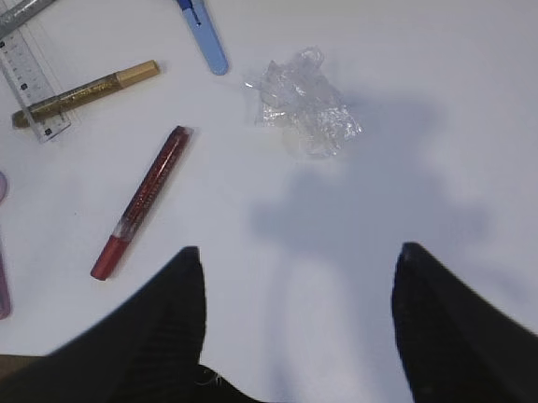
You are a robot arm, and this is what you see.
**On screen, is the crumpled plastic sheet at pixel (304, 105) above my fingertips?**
Yes.

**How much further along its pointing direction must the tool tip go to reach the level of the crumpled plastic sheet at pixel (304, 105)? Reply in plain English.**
Roughly 25 cm ahead of the tips.

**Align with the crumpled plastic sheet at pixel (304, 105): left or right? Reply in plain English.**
Right, judging by the image.

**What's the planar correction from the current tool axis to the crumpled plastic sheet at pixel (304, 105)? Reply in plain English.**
Move the gripper 1 cm to the right and 4 cm down.

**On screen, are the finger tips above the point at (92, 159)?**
No.

